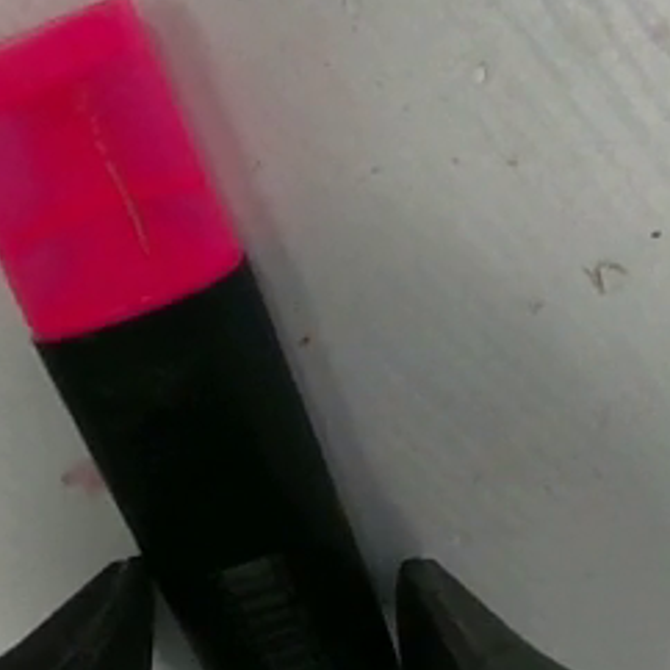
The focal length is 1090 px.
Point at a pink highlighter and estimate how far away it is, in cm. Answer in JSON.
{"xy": [67, 137], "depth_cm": 11.2}
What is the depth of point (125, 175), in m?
0.114
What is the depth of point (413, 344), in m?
0.138
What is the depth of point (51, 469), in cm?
14.7
